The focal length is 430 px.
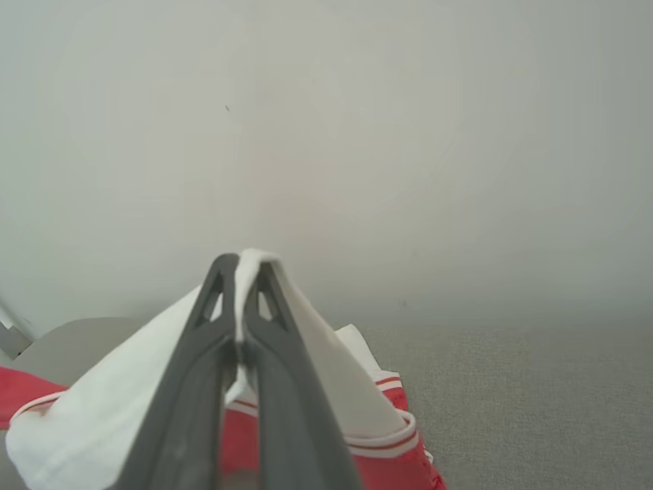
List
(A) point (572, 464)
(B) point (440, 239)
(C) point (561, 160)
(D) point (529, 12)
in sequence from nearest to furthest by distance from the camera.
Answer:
(A) point (572, 464) → (D) point (529, 12) → (C) point (561, 160) → (B) point (440, 239)

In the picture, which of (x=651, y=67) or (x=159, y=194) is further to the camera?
(x=159, y=194)

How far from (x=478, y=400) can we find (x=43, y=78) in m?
0.671

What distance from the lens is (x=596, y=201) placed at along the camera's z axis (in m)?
0.477

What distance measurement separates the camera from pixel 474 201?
50.9 centimetres

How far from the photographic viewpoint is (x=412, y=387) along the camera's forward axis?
1.326 feet

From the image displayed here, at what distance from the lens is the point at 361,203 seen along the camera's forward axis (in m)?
0.545

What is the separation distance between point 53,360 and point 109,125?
0.361 m

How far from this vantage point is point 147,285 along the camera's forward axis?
75.7 centimetres

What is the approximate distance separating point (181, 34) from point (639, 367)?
54.9 cm

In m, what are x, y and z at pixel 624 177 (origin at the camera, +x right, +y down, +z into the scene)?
(0.289, -0.067, 0.455)

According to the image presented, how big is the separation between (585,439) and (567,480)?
3.7 centimetres

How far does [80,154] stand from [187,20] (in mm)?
303

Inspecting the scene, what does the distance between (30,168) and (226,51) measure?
0.454 m

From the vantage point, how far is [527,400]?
0.371 metres

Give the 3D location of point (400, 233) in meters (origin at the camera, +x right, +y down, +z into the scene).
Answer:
(0.091, -0.015, 0.557)

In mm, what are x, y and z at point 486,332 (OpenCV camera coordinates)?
(154, 85, 450)

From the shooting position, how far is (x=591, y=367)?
0.389 metres

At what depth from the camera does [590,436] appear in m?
0.336

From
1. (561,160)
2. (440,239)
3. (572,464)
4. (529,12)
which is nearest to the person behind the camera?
(572,464)

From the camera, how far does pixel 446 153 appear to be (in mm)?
484

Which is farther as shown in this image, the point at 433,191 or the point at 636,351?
the point at 433,191
